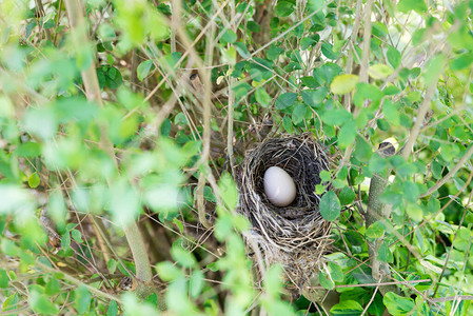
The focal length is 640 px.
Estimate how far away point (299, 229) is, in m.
0.40
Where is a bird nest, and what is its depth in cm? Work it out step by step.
Pixel: (291, 221)
Opposite edges: (280, 139), (293, 293)
Span in pixels = √((293 − 280)² + (293 − 139)²) = 155 px
True span ≈ 9.7 cm
Distance = focal length × true span / span in pixels = 640 × 9.7 / 155 = 40.1 cm
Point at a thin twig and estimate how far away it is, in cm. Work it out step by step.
Pixel: (375, 284)
Opposite edges: (308, 288), (431, 280)
Span in pixels = √((431 − 308)² + (288 − 280)²) = 123 px
True span ≈ 7.3 cm
Distance = focal length × true span / span in pixels = 640 × 7.3 / 123 = 38.0 cm
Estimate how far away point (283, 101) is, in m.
0.37
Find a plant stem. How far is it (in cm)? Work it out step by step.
Pixel: (371, 219)
Opposite edges: (379, 152), (382, 294)
Span in pixels = √((382 − 379)² + (294 − 152)²) = 142 px
True span ≈ 9.0 cm
Distance = focal length × true span / span in pixels = 640 × 9.0 / 142 = 40.6 cm
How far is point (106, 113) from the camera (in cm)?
24.1
